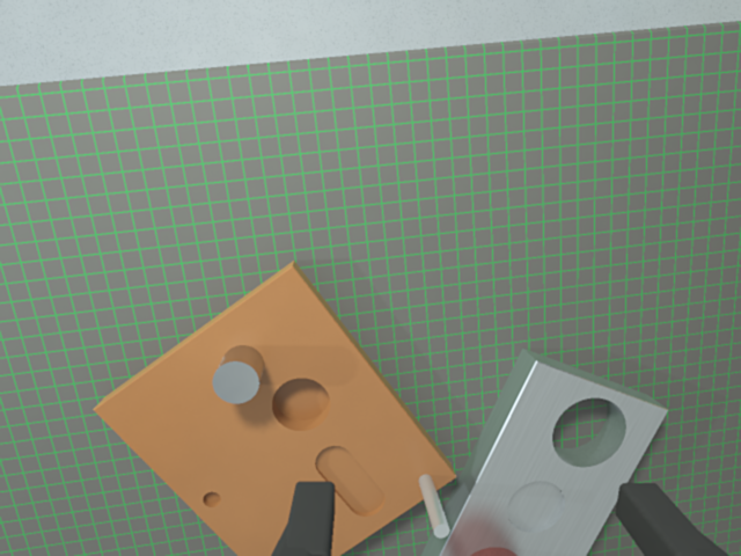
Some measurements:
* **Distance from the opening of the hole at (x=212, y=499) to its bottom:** 0.4 centimeters
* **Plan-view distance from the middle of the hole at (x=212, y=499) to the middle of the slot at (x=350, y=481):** 7.4 centimeters
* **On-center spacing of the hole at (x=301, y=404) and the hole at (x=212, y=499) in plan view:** 7.2 centimeters
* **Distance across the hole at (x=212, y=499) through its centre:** 0.9 centimeters
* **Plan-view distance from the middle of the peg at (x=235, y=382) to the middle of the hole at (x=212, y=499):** 7.9 centimeters
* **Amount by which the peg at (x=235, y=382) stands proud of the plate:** 2.0 centimeters
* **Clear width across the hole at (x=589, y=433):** 4.2 centimeters
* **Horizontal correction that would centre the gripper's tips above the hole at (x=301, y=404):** 6.4 centimeters
